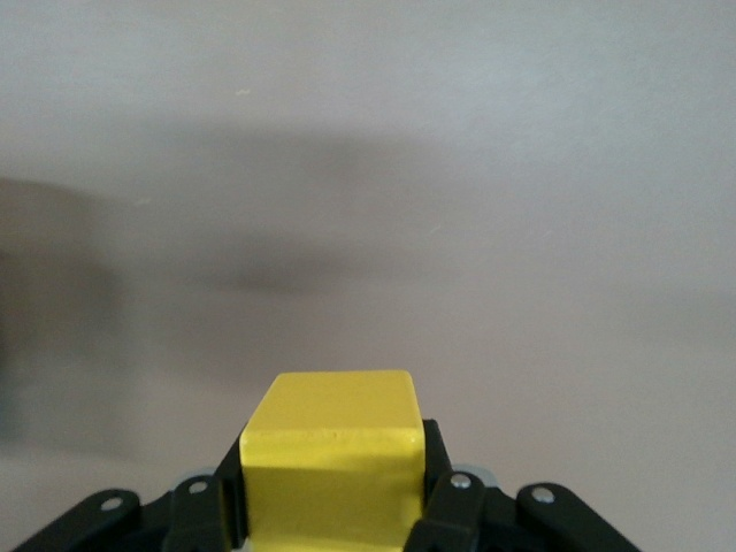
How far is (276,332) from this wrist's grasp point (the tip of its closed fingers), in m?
0.344

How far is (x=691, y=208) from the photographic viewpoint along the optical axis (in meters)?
0.399

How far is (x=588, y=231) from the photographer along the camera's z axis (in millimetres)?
417

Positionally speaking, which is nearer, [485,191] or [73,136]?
[485,191]

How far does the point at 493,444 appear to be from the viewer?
0.510 m

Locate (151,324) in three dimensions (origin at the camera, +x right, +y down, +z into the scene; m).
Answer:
(-0.253, 0.054, 0.511)

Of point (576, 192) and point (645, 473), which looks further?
point (645, 473)

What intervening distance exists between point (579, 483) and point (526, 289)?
25.5 cm

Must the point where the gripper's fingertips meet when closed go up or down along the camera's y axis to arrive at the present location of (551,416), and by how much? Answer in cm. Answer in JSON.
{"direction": "down", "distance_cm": 9.4}

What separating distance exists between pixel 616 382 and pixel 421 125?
0.333 meters

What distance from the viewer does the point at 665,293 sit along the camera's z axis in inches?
16.86

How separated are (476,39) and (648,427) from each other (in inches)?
17.08

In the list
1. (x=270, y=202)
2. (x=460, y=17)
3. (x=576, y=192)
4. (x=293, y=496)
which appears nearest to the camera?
(x=293, y=496)

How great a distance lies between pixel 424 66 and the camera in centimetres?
38.6

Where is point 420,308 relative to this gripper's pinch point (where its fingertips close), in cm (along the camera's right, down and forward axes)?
(6.2, -2.8, 30.1)

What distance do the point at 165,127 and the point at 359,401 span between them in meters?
0.399

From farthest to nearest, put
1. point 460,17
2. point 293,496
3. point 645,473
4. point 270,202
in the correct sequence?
point 645,473, point 270,202, point 460,17, point 293,496

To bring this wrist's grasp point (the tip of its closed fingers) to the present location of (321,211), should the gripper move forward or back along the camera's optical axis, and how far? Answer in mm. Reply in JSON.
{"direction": "forward", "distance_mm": 278}

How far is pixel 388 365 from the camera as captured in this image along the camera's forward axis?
1.611ft

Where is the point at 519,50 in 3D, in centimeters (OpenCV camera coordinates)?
(12.6, -19.3, 37.4)

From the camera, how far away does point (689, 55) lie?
0.360 metres

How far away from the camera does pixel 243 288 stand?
0.480 metres

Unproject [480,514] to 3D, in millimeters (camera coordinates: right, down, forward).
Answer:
(25, 54, 102)

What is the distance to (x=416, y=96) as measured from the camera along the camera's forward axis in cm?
39.5

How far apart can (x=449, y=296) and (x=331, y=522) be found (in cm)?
34.9

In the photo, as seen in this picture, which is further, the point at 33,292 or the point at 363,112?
the point at 33,292

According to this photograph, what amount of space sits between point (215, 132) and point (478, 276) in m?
0.293
